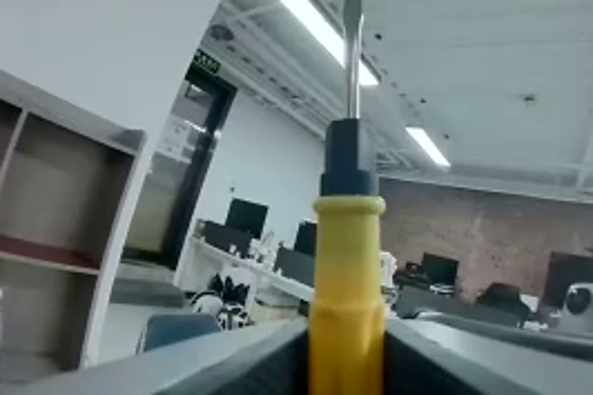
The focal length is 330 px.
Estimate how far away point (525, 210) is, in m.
4.595
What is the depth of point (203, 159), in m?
3.879
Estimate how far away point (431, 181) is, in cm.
539.7
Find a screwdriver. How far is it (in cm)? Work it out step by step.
Location: (344, 324)
Endpoints: (317, 258), (377, 258)
Apparent span = 377 − 317 = 60 px
Actual span ≈ 1.8 cm
Depth = focal length × actual span / apparent span = 330 × 1.8 / 60 = 9.9 cm
